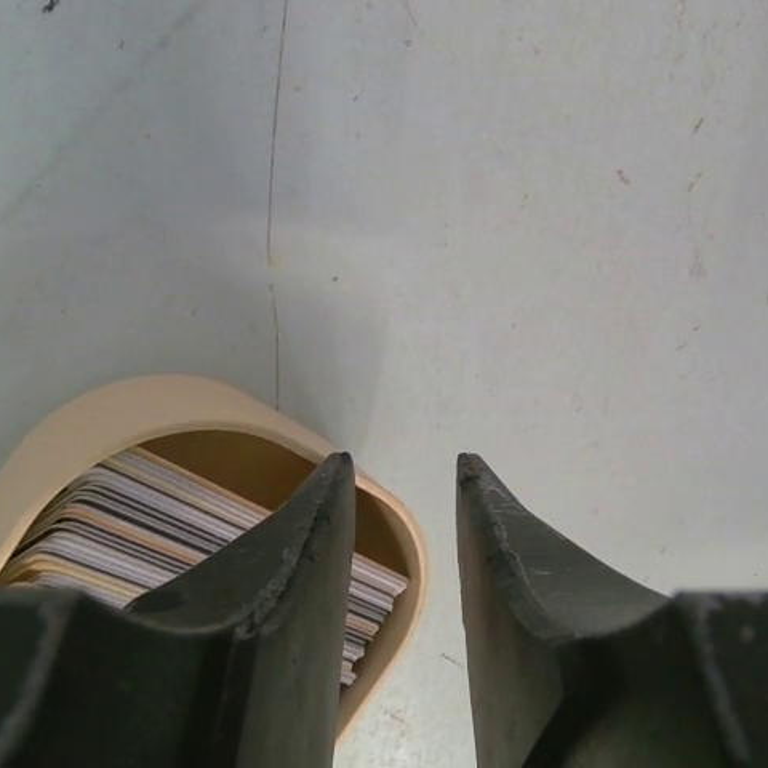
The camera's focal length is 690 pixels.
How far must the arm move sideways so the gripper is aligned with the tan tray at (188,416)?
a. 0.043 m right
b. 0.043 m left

b

